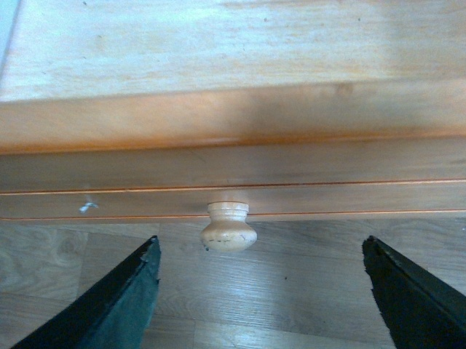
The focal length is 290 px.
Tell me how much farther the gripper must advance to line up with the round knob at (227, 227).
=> 1.7 centimetres
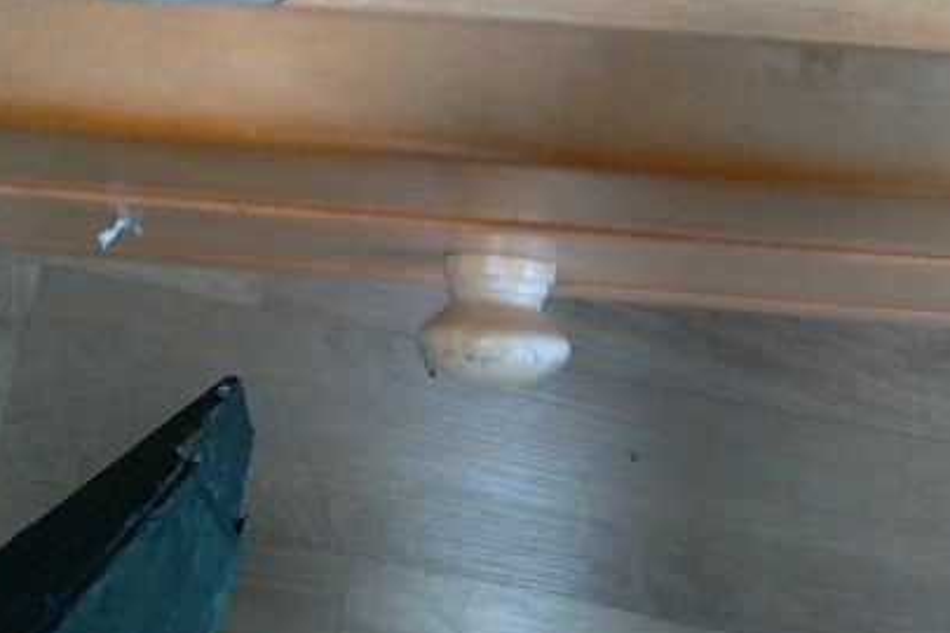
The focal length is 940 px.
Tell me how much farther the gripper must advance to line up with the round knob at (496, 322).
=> 3.9 centimetres
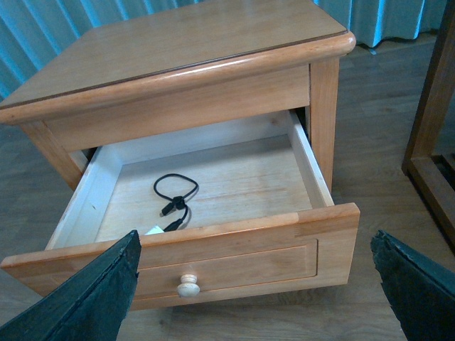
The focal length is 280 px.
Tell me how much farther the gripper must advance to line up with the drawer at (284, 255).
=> 14.1 centimetres
